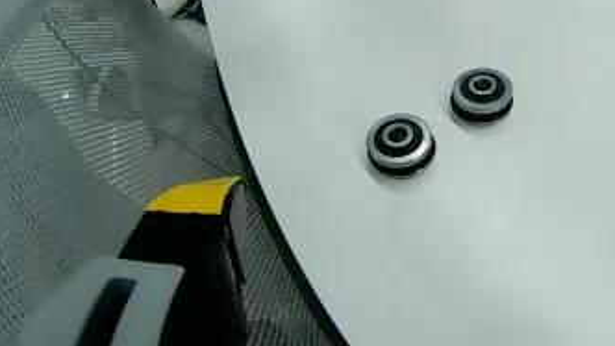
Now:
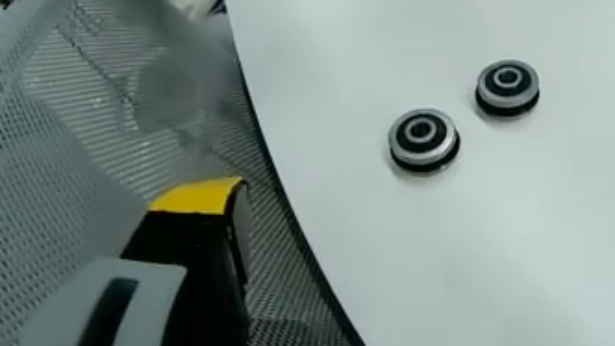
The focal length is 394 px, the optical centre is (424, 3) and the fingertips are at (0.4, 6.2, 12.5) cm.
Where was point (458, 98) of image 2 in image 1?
[434, 104]
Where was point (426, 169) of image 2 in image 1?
[403, 173]
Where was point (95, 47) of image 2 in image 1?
[79, 41]
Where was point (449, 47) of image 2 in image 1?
[423, 53]
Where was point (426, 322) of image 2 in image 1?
[405, 322]
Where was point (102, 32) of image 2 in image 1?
[86, 27]
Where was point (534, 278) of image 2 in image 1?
[509, 280]
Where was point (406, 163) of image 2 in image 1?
[383, 167]
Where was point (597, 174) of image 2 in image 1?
[572, 183]
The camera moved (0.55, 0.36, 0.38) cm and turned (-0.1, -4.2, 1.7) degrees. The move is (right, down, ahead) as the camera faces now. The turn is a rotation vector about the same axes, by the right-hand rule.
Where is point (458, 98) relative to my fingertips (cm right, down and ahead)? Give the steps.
Same point in image 1: (434, 104)
Lens distortion: small
Without the rotation = (434, 104) rotated by (0.1, 4.2, -1.7) degrees = (466, 103)
Disparity in x = 466 − 458 = 8 px, too small to triangulate
Depth by eye ≈ 27.2 cm
Right of the camera ≈ 2.4 cm
Down from the camera ≈ 6.8 cm
From the fingertips = (right, down, depth) − fingertips = (2.4, 6.8, 27.2) − (0.4, 6.2, 12.5) = (2.0, 0.6, 14.7) cm
Between the fingers? no
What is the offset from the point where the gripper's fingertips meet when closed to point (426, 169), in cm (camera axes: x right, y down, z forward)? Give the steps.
Same point in image 1: (403, 173)
Lens distortion: too large to triangulate
Depth by eye ≈ 21.7 cm
Right of the camera ≈ 0.1 cm
Down from the camera ≈ 9.8 cm
From the fingertips = (right, down, depth) − fingertips = (0.1, 9.8, 21.7) − (0.4, 6.2, 12.5) = (-0.3, 3.6, 9.2) cm
Between the fingers? no
